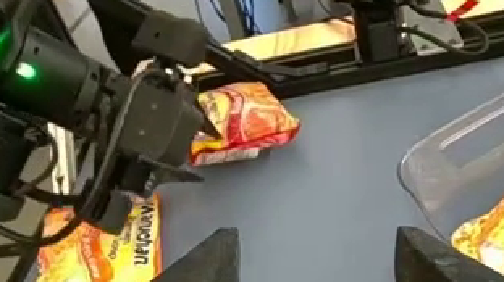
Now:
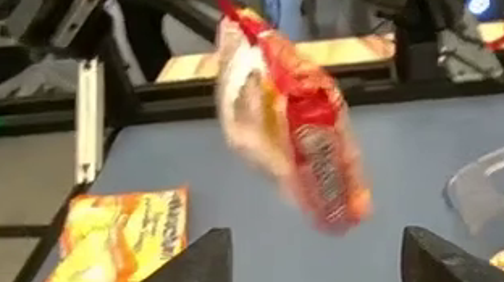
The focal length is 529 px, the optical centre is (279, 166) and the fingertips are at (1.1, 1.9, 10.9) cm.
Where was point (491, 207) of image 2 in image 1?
[449, 180]
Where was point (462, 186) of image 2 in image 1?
[415, 163]
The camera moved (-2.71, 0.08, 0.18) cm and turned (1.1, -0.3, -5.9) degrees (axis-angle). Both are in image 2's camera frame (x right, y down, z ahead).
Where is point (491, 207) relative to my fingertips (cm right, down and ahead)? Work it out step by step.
Match in image 1: (449, 180)
Lens distortion: small
Corrected for the turn = (449, 180) rotated by (-1.1, 0.3, 5.9) degrees = (449, 208)
Parallax in x = 449 − 491 = -42 px
Pixels from centre = 449 − 279 = 170 px
Depth = (focal length × move right − pixels from centre × move ahead) ÷ parallax = (529 × (-2.71) − 170 × 0.18) ÷ (-42) = (-1433.59 − 30.6) ÷ (-42) = -1464.19 ÷ (-42) = 34.9 cm
Right of the camera ≈ 14.1 cm
Down from the camera ≈ 2.7 cm
From the fingertips = (right, down, depth) − fingertips = (14.1, 2.7, 34.9) − (1.1, 1.9, 10.9) = (13.0, 0.8, 24.0) cm
Between the fingers? no
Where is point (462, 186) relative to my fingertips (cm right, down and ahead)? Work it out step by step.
Match in image 1: (415, 163)
Lens distortion: small
Corrected for the turn = (415, 163) rotated by (-1.1, 0.3, 5.9) degrees = (417, 187)
Parallax in x = 417 − 462 = -45 px
Pixels from centre = 417 − 279 = 138 px
Depth = (focal length × move right − pixels from centre × move ahead) ÷ parallax = (529 × (-2.71) − 138 × 0.18) ÷ (-45) = (-1433.59 − 24.84) ÷ (-45) = -1458.43 ÷ (-45) = 32.4 cm
Right of the camera = (x − centre x) × depth ÷ focal length = (462 − 279) × 32.4 ÷ 529 = 11.2 cm
Down from the camera = (y − centre y) × depth ÷ focal length = (186 − 166) × 32.4 ÷ 529 = 1.2 cm
From the fingertips = (right, down, depth) − fingertips = (11.2, 1.2, 32.4) − (1.1, 1.9, 10.9) = (10.1, -0.7, 21.5) cm
Between the fingers? no
